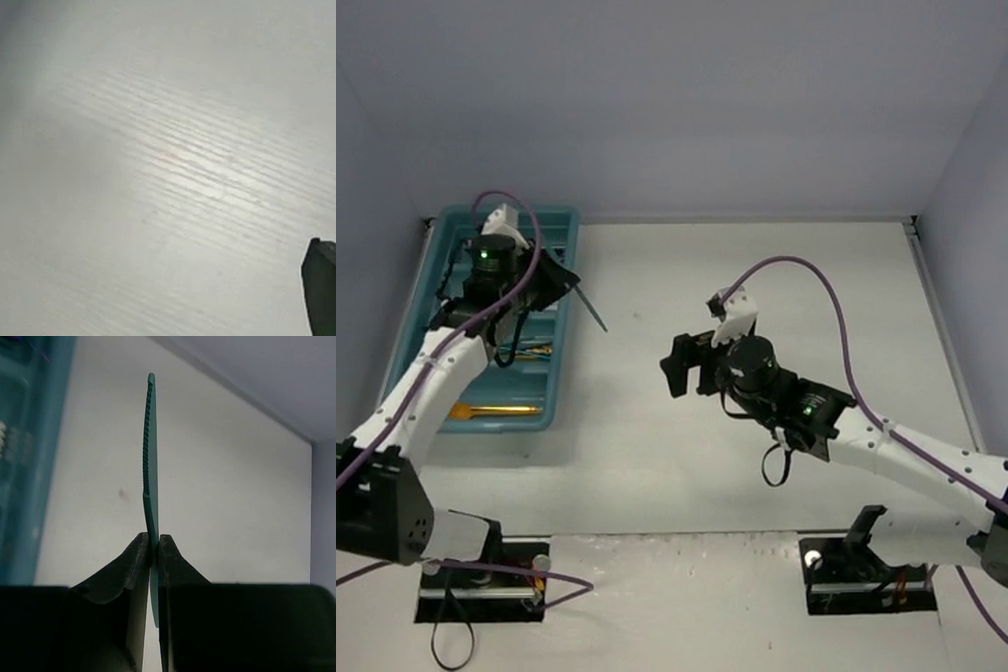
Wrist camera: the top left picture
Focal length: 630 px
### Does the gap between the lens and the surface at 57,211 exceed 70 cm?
no

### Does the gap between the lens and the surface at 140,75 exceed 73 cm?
no

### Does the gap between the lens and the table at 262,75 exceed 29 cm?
yes

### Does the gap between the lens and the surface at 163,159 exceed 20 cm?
yes

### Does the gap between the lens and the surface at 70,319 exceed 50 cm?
no

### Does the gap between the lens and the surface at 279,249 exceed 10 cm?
yes

